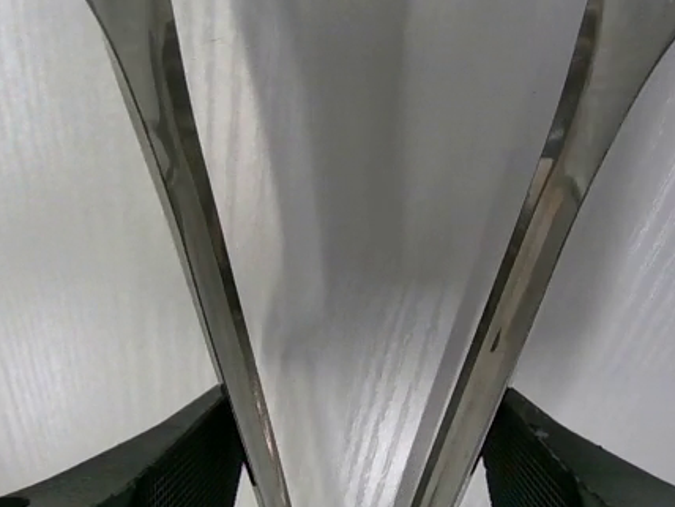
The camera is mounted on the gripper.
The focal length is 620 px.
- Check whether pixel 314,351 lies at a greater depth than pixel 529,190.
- Yes.
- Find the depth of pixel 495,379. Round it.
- 14 centimeters.
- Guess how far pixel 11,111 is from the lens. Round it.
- 13 centimeters.
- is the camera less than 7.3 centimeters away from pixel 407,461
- No.
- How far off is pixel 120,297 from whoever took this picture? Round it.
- 15 centimeters.
